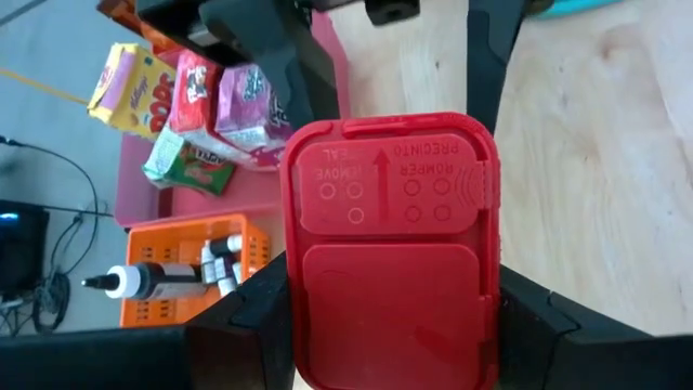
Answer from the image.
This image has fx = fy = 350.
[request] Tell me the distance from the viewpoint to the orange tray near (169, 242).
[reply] 15.0 inches
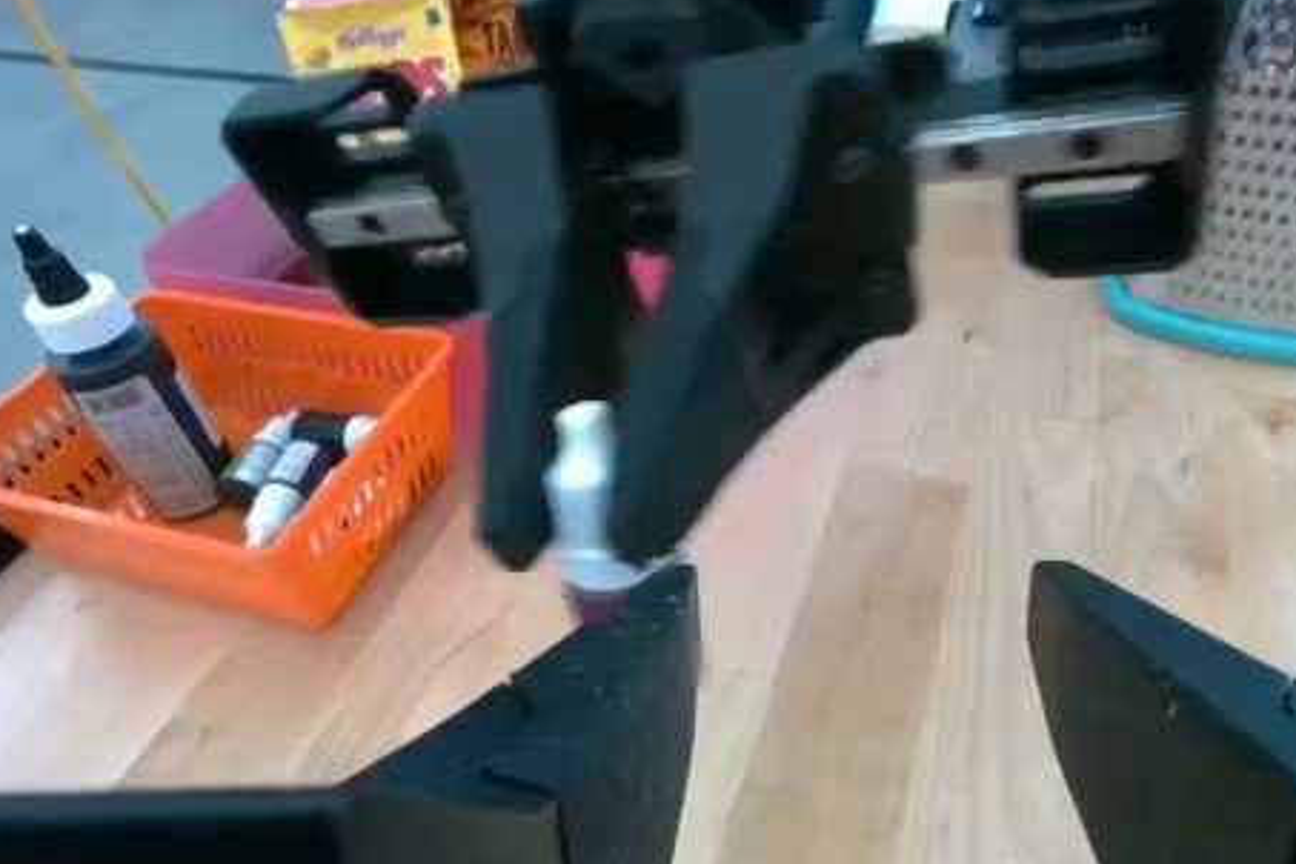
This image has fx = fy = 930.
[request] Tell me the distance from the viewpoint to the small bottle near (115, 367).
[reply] 12.4 inches
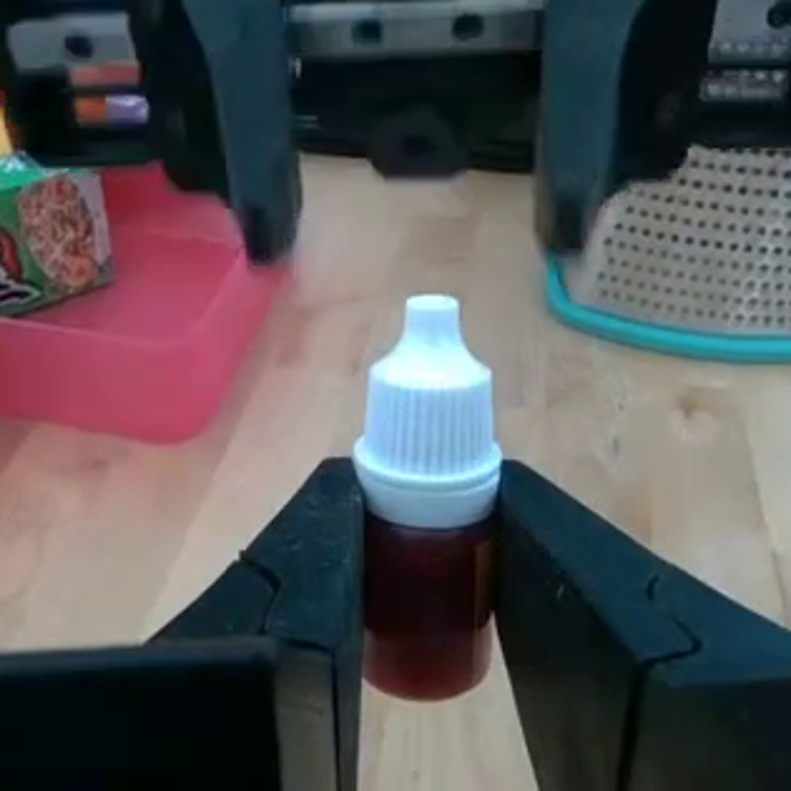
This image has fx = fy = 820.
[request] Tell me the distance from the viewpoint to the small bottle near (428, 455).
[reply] 3.6 inches
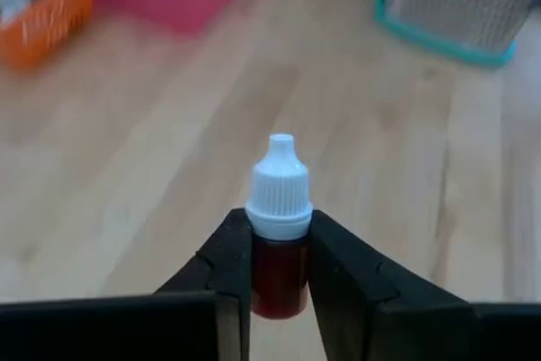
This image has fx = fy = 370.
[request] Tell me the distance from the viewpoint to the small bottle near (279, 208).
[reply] 3.6 inches
